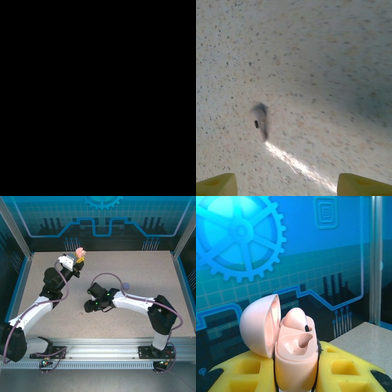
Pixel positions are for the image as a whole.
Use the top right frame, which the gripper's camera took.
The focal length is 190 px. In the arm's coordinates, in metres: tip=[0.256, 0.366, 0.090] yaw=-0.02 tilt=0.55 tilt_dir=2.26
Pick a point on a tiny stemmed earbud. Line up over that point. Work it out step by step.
Tiny stemmed earbud: at (260, 118)
Spot straight below the gripper: (319, 147)
Gap right in the image ≈ -0.054 m
Gap up in the image ≈ 0.025 m
Image right, in the arm's axes = (cos(yaw), sin(yaw)) = (cos(-0.02), sin(-0.02)) = (1.000, -0.020)
Image up, in the arm's axes = (-sin(yaw), cos(yaw)) = (0.020, 1.000)
Move = gap right × image right + gap up × image up = -0.054 × (1.000, -0.020) + 0.025 × (0.020, 1.000) = (-0.053, 0.026) m
Goal = tip + move = (0.256, 0.366) + (-0.053, 0.026) = (0.203, 0.392) m
Length of the move = √((-0.053)² + 0.026²) = 0.059 m
Already lined up (within 0.02 m)? 0.059 ≥ 0.02, so no
